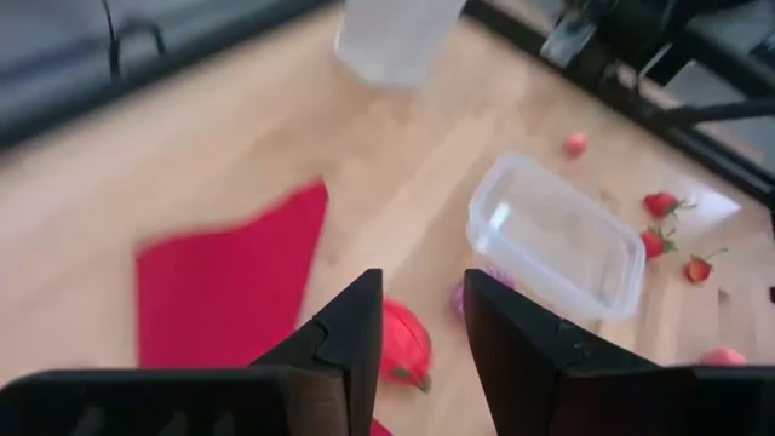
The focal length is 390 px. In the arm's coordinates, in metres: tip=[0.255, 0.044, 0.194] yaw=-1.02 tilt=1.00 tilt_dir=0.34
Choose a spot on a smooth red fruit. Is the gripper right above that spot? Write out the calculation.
Smooth red fruit: at (405, 362)
Where the gripper would land: (313, 415)
Error right in the picture ≈ 0.055 m
Error up in the picture ≈ 0.030 m
Picture right, in the arm's axes = (cos(yaw), sin(yaw)) = (cos(-1.02), sin(-1.02)) = (0.523, -0.852)
Picture up, in the arm's axes = (-sin(yaw), cos(yaw)) = (0.852, 0.523)
Move = error right * picture right + error up * picture up = 0.055 * (0.523, -0.852) + 0.030 * (0.852, 0.523) = (0.054, -0.031) m
Target = tip + move = (0.255, 0.044) + (0.054, -0.031) = (0.309, 0.013) m
Distance to move = sqrt(0.054^2 + (-0.031)^2) = 0.062 m
Lined up (within 0.02 m)? 0.062 >= 0.02, so no
